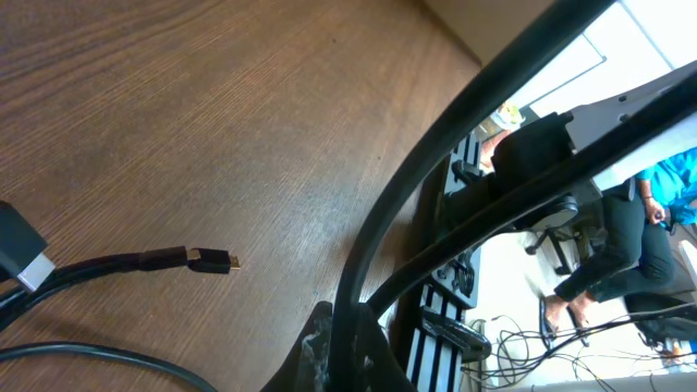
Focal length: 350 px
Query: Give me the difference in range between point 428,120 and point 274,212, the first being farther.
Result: 234 millimeters
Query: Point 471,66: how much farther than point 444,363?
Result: 442 millimeters
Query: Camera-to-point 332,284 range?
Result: 304 millimeters
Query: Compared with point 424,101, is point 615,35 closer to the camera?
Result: nope
